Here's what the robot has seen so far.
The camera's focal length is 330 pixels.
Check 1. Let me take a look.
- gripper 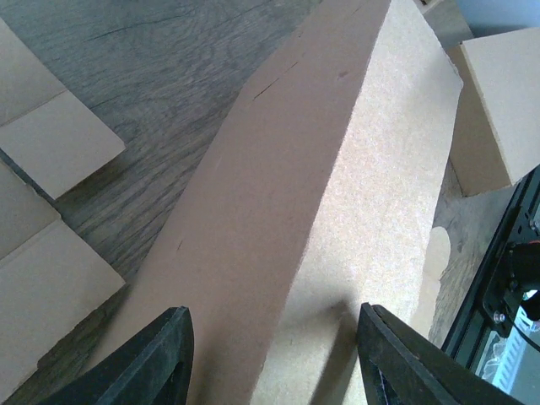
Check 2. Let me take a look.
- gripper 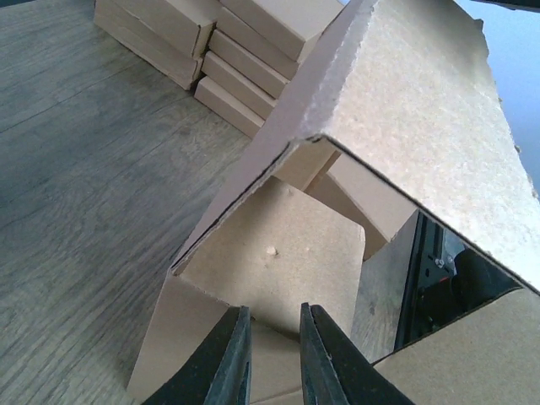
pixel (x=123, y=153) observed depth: 412 mm.
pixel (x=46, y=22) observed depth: 473 mm.
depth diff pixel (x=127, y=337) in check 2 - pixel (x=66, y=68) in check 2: -138 mm.
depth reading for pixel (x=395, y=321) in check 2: 459 mm.
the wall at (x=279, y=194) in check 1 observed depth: 111 mm.
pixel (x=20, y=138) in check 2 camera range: 365 mm.
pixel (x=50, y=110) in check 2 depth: 400 mm.
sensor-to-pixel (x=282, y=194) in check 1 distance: 109 mm.
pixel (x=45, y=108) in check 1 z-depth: 219 mm.
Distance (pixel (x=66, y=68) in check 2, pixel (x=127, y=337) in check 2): 370 mm.
